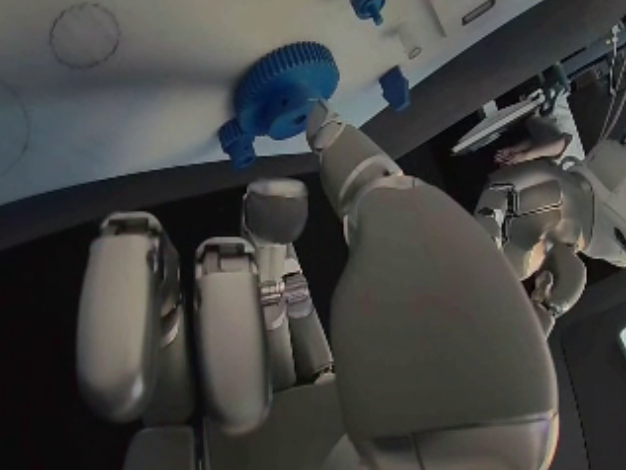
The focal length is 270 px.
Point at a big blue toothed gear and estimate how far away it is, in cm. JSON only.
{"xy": [277, 93], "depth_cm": 12.6}
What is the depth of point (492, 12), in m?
0.151
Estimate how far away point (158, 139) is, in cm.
12.3
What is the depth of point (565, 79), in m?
0.916
